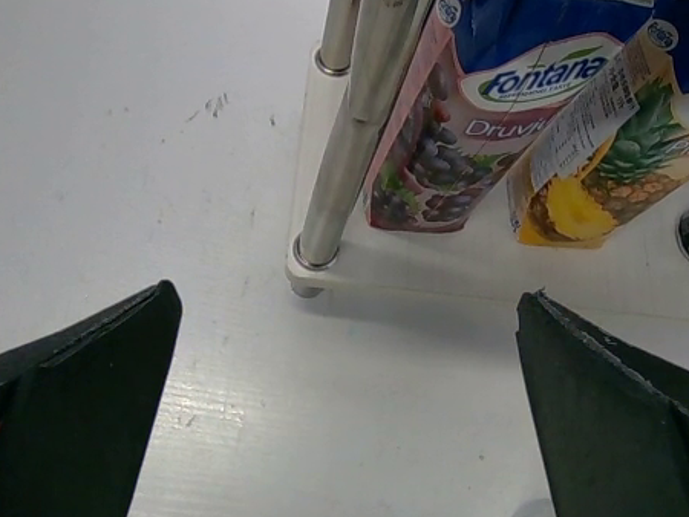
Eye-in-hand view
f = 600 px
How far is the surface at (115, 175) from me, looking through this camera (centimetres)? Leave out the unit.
47.0
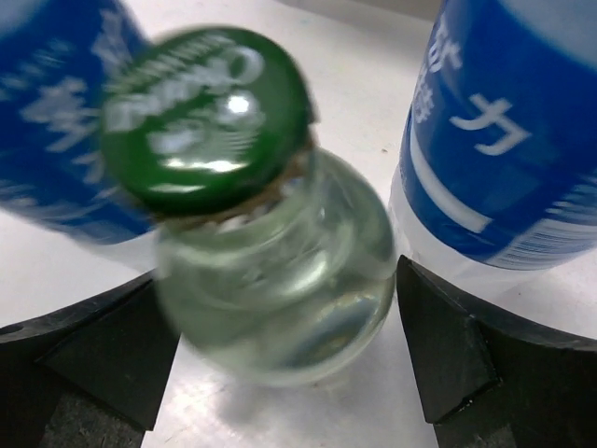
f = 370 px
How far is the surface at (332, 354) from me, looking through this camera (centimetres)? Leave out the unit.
11.9
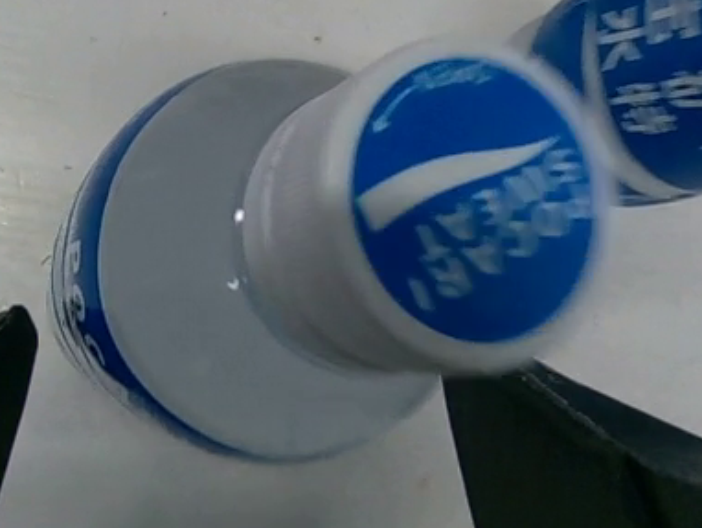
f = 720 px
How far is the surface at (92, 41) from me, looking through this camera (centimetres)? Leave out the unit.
24.9
